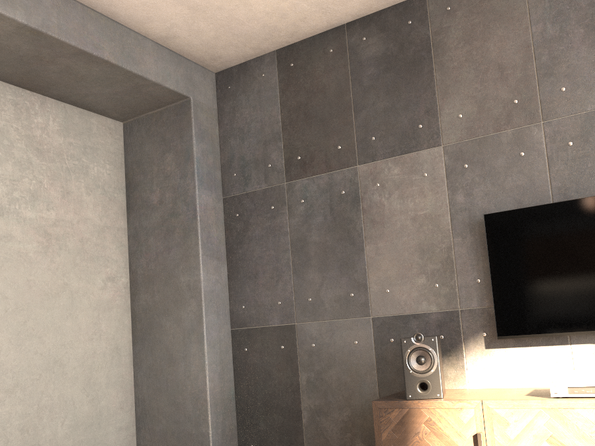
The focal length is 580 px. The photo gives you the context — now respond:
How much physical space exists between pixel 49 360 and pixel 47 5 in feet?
7.28

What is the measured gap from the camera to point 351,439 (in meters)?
3.74

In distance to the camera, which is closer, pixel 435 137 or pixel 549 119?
pixel 549 119

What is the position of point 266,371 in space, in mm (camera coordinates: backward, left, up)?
(-4159, 225, -1073)

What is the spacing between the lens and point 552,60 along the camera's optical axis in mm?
3389

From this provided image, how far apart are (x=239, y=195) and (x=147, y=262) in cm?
87

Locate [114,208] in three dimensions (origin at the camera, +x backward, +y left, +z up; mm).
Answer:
(-4595, 1426, 109)

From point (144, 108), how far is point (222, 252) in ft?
4.14

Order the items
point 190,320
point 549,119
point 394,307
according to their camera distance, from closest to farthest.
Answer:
point 549,119, point 394,307, point 190,320

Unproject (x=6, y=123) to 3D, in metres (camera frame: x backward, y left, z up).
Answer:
(-3.95, 1.92, 0.66)

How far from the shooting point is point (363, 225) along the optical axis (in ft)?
12.8

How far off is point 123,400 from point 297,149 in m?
2.27

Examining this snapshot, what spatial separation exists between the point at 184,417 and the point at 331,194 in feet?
6.30

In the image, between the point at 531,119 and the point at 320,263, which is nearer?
the point at 531,119

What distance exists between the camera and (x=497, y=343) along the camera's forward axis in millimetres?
3340

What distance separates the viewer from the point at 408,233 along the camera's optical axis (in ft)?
12.2

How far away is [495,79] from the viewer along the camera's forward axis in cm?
355

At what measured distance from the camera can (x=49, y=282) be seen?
3989mm

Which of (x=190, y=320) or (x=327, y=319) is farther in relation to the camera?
(x=190, y=320)

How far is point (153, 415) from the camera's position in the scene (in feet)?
14.1

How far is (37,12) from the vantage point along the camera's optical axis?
3.41 m

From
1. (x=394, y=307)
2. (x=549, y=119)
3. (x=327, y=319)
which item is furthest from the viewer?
(x=327, y=319)

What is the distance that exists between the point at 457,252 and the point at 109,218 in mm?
2627
